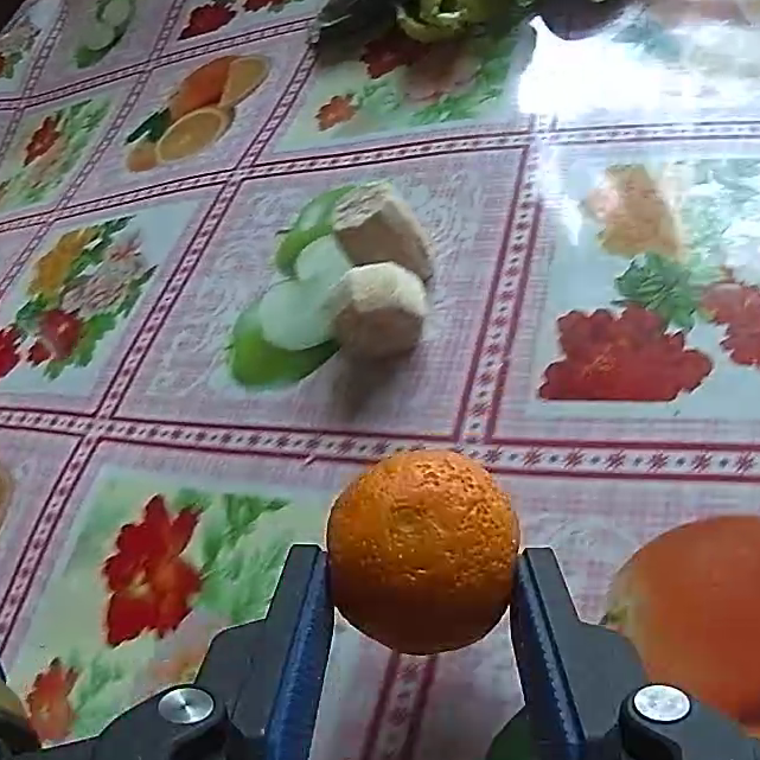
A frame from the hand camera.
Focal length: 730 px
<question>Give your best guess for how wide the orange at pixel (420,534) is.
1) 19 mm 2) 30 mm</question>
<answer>2</answer>
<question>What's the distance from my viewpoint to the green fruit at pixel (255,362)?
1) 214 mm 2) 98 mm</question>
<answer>1</answer>
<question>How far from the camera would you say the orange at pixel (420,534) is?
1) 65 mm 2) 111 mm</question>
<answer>2</answer>
